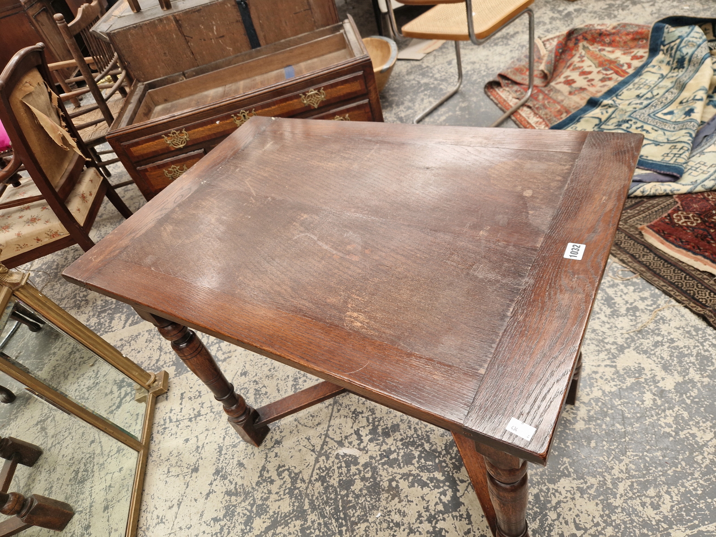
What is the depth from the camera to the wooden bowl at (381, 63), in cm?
296.7
